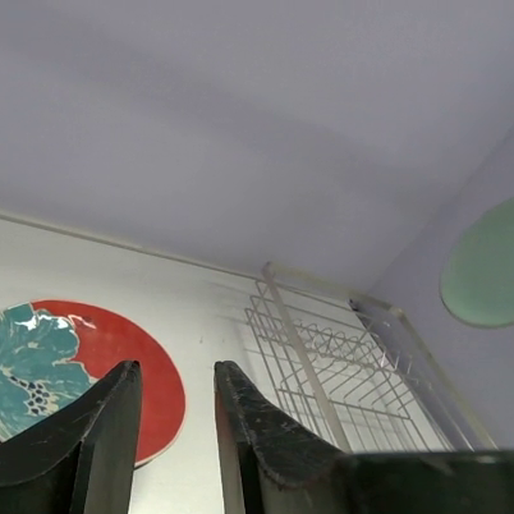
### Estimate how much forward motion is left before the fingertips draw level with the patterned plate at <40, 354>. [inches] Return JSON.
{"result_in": 8.2}

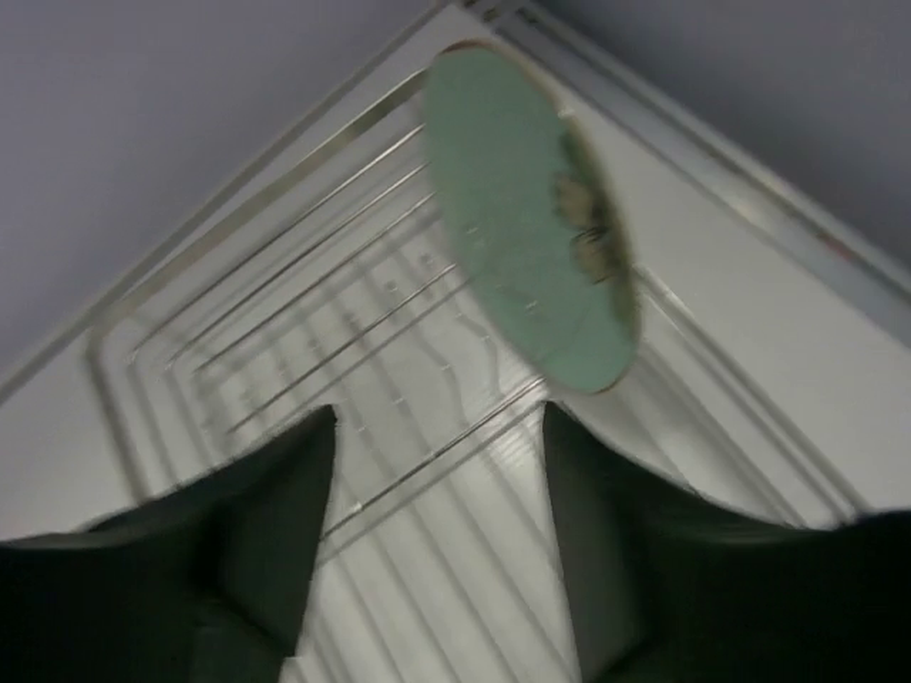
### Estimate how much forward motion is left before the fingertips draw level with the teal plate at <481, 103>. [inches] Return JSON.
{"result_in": 7.6}

